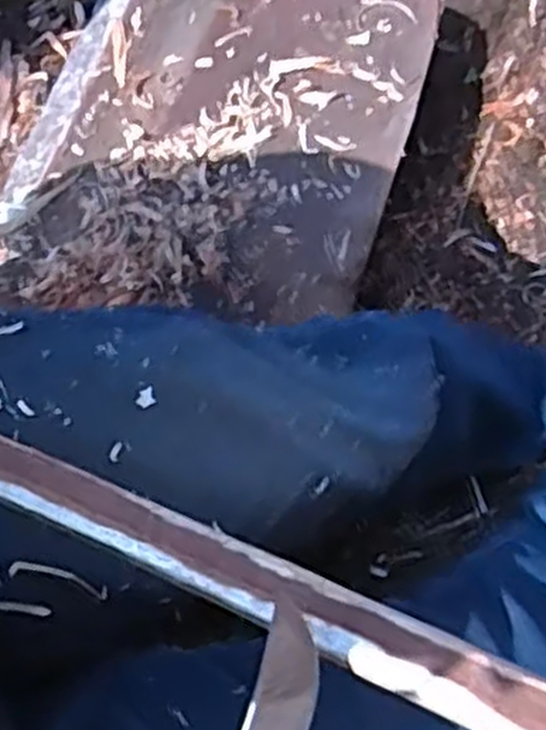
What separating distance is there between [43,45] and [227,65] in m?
0.198

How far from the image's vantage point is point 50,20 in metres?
0.881

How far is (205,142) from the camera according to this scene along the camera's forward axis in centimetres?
80.3

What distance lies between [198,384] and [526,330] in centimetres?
62.2

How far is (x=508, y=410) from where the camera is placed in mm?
754

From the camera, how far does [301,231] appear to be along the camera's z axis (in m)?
0.806

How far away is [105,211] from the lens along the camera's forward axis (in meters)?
0.776

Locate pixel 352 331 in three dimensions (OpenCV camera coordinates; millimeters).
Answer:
(49, -23, 595)

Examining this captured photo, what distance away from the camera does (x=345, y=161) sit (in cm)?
82.6

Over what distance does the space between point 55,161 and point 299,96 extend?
0.227m

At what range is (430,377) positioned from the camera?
22.06 inches

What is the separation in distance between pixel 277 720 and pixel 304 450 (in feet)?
0.761

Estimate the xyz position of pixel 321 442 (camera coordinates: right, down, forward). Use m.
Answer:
(0.024, 0.039, 0.500)

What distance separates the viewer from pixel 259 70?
82.8 centimetres

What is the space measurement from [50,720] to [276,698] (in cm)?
20.1

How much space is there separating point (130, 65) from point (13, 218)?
18.0cm

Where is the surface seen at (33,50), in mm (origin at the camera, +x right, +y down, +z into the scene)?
(-239, -314, 877)

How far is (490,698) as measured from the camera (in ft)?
0.933
